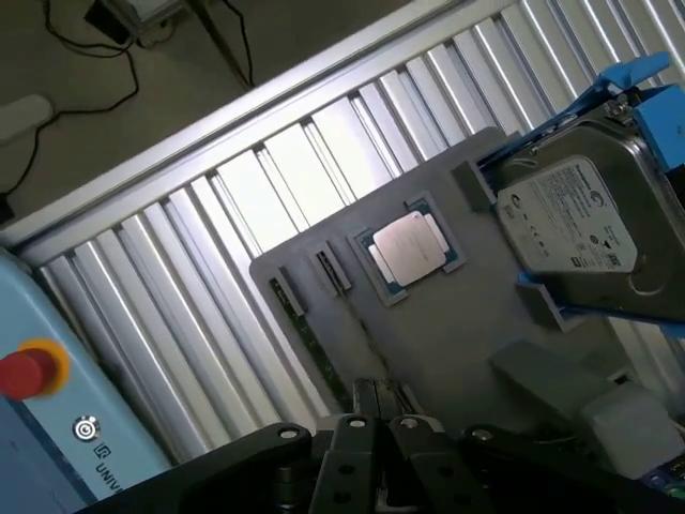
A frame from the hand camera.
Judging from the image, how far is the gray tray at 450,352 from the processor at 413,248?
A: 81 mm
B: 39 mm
A: 81 mm
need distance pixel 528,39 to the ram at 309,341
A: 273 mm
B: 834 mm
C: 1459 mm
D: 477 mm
A: 273 mm
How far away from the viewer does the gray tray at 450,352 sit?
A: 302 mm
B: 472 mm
A: 302 mm
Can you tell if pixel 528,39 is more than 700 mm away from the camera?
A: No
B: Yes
A: No
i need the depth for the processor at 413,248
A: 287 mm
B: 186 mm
A: 287 mm
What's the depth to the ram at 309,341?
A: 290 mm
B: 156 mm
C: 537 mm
A: 290 mm
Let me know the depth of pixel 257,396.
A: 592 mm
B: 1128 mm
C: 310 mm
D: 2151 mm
C: 310 mm
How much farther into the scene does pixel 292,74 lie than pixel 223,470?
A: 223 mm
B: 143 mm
A: 223 mm
